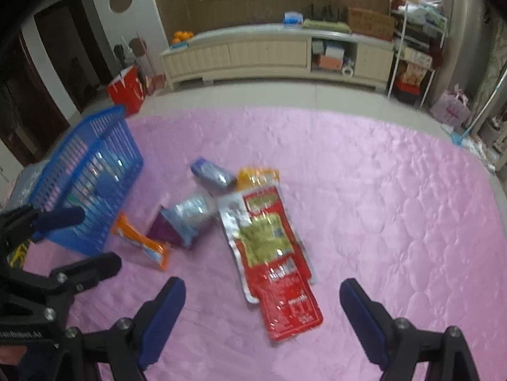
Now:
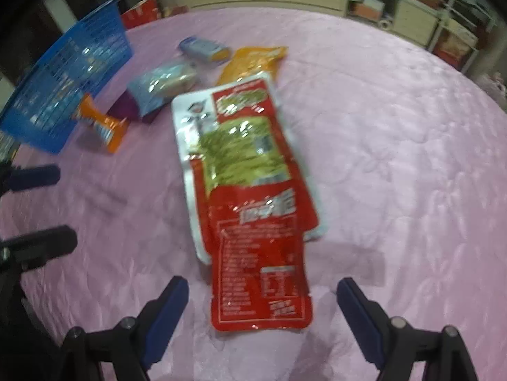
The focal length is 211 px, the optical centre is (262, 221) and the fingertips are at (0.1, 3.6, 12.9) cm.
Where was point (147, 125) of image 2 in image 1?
[189, 249]
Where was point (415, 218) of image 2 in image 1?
[376, 288]
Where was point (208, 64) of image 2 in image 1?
[223, 192]
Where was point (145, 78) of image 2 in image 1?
[176, 208]
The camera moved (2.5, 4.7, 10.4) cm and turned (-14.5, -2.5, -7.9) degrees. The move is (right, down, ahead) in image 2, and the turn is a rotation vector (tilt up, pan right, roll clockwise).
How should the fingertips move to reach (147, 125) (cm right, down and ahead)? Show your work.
Match in image 1: (189, 249)
Lens distortion: too large to triangulate
Depth ~ 16.7 cm
Right of the camera ~ -11.1 cm
Down from the camera ~ -9.3 cm
Offset = (right, down, depth) - fingertips = (-11.1, -9.3, 16.7) - (0.1, 3.6, 12.9) = (-11.2, -12.9, 3.8) cm
Between the fingers? no
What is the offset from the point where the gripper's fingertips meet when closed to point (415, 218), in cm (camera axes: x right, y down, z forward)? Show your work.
Match in image 1: (376, 288)
Lens distortion: too large to triangulate
Depth ~ 13.3 cm
Right of the camera ~ 12.0 cm
Down from the camera ~ -0.3 cm
Offset = (right, down, depth) - fingertips = (12.0, -0.3, 13.3) - (0.1, 3.6, 12.9) = (11.9, -3.9, 0.4) cm
Between the fingers? no
